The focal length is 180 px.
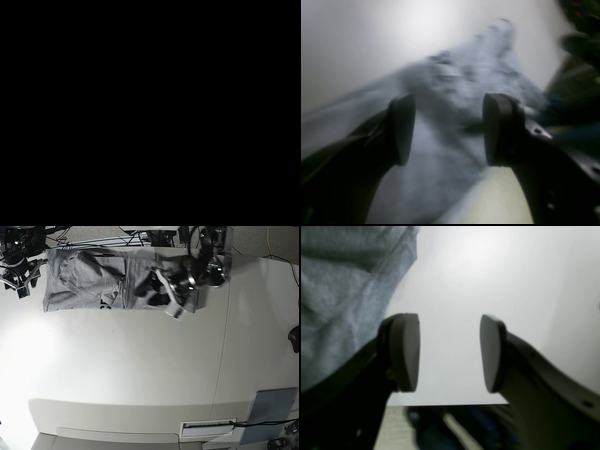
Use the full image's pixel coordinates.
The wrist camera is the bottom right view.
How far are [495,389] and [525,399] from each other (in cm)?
2.2

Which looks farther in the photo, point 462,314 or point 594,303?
point 594,303

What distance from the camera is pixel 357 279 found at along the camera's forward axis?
0.17 meters

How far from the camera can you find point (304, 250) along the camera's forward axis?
0.466 feet

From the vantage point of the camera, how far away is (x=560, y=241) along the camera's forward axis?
311 millimetres

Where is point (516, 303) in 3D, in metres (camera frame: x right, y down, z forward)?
(0.104, -0.054, 0.288)

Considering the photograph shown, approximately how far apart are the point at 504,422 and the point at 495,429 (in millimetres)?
40

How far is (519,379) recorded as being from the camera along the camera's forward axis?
7.9 centimetres

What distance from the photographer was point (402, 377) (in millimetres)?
87

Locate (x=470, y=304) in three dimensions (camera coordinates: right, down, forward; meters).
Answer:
(0.027, -0.045, 0.251)

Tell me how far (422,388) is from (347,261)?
0.536 feet

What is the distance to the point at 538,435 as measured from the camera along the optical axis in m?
0.07

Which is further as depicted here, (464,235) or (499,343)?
(464,235)

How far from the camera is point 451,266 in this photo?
0.23m

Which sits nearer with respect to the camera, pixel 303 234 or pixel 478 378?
pixel 303 234

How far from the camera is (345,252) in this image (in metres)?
0.15

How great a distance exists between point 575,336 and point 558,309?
85 mm
